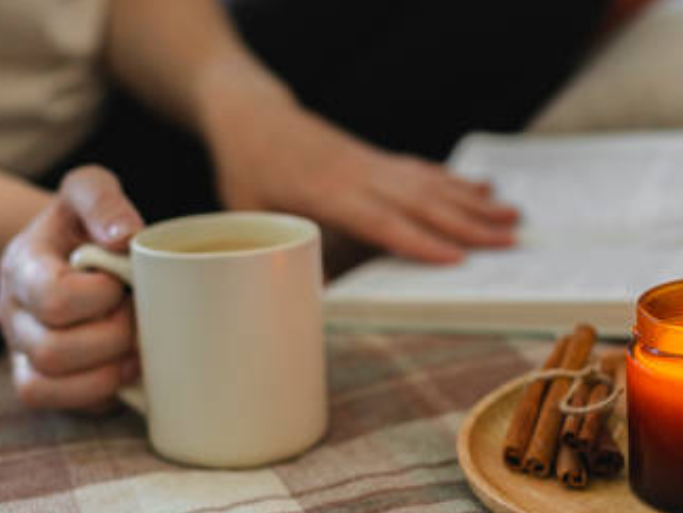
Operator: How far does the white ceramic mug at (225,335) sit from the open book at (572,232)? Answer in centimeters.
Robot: Close to 33 cm.
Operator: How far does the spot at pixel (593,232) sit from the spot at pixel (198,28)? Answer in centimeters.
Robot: Close to 27 cm.
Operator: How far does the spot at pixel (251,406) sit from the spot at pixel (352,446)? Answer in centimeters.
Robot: Close to 6 cm.
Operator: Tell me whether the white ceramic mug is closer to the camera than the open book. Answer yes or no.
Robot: yes
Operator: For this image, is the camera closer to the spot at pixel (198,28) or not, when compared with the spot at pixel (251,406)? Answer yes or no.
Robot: no
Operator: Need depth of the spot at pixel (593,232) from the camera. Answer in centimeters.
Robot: 109 cm, roughly.
